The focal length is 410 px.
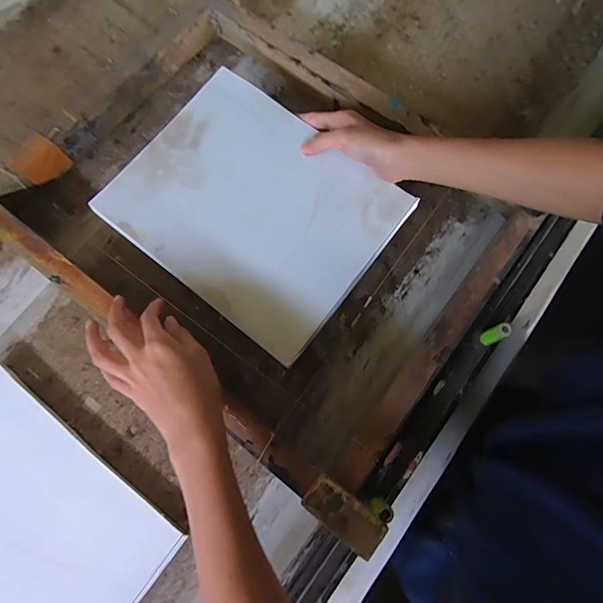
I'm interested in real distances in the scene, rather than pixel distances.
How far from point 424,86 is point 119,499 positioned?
0.604 meters

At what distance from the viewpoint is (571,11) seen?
1.932ft

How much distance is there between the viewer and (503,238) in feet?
1.397

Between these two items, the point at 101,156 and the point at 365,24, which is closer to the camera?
the point at 101,156

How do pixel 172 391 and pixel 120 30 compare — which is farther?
pixel 120 30

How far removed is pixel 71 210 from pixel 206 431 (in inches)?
13.48

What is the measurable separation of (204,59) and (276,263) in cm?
33.7

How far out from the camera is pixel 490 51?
22.34 inches

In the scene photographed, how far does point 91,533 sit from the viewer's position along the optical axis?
378mm

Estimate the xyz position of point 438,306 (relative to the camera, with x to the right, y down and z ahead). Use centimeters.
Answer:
(15.1, 0.6, 45.5)

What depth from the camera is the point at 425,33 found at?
0.572 meters

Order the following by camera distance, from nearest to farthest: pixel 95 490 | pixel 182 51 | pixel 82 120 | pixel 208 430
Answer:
pixel 208 430 → pixel 95 490 → pixel 82 120 → pixel 182 51

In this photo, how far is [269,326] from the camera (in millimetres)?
413

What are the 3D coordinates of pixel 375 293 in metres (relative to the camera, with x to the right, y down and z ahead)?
(0.083, -0.009, 0.461)

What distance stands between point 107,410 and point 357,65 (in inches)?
20.97

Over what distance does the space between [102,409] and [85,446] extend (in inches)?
1.52

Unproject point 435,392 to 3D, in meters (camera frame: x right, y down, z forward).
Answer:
(0.129, 0.087, 0.396)

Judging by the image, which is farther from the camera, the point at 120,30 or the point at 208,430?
the point at 120,30

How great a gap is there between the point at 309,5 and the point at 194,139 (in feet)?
1.009

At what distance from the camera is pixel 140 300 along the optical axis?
1.461ft

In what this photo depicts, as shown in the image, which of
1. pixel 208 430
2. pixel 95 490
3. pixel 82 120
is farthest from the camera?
pixel 82 120

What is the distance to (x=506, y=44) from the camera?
570 mm

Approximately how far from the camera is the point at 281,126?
45.9cm
